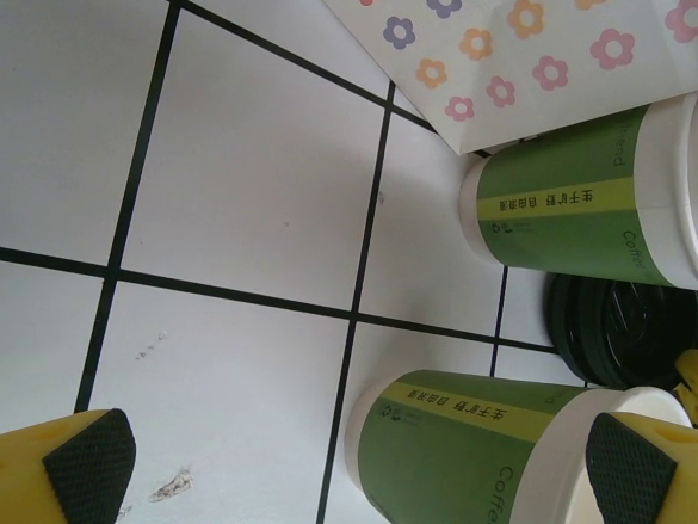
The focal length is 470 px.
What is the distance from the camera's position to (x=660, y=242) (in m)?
0.164

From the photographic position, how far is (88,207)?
15.3 centimetres

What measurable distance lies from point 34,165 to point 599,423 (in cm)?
16.7

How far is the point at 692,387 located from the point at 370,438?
20.4 cm

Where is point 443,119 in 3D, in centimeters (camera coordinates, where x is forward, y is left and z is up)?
(22.9, -4.6, 6.9)

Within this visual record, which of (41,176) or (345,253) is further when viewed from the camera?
(345,253)

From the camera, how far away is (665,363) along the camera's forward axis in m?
0.287

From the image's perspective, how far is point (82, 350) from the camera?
15.2cm

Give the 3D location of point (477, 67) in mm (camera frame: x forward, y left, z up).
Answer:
(199, -55, 83)

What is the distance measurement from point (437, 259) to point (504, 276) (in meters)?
0.054

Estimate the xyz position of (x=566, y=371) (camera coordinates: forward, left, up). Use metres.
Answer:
(0.303, -0.141, -0.071)

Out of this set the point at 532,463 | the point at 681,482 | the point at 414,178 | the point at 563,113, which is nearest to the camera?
the point at 681,482

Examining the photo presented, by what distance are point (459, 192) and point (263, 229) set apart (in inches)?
4.48

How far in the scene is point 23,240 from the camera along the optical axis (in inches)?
5.63

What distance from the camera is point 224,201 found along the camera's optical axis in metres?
0.178

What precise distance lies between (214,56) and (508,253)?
6.26 inches

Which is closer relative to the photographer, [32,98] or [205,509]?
[32,98]

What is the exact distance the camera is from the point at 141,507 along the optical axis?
0.528 feet

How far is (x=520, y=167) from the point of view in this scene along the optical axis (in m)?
0.216

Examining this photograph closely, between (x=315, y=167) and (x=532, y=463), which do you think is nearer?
(x=532, y=463)

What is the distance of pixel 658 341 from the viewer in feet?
0.966

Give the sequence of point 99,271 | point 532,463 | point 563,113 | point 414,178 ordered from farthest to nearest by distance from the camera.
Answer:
1. point 414,178
2. point 563,113
3. point 99,271
4. point 532,463
